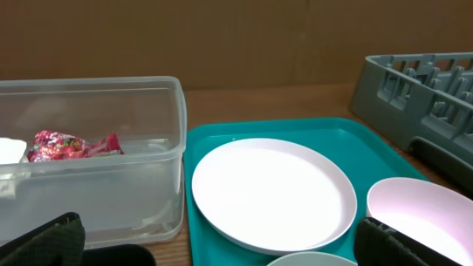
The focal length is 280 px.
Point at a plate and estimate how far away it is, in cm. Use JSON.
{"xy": [275, 194], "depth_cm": 33.9}
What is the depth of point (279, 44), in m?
0.61
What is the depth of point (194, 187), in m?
0.32
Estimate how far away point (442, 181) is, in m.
0.38
